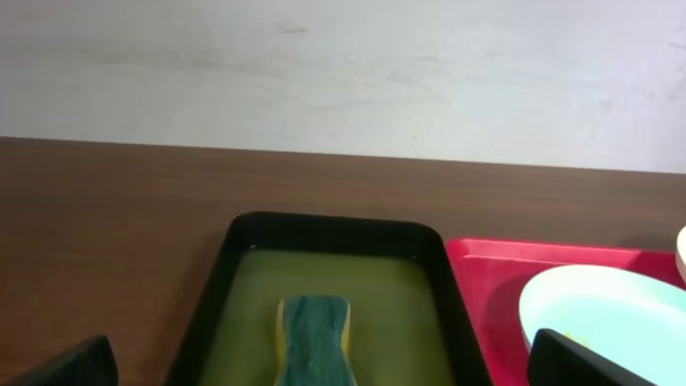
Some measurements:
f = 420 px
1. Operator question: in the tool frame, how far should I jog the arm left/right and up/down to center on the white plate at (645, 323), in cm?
26.7 cm right / 16.7 cm down.
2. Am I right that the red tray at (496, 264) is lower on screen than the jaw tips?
No.
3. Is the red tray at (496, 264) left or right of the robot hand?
Right.
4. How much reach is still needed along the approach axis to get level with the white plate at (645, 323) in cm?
Approx. 19.9 cm.
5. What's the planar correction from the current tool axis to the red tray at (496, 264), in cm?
16.6 cm right / 15.8 cm down.
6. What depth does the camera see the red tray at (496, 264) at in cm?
Approx. 40.7 cm.
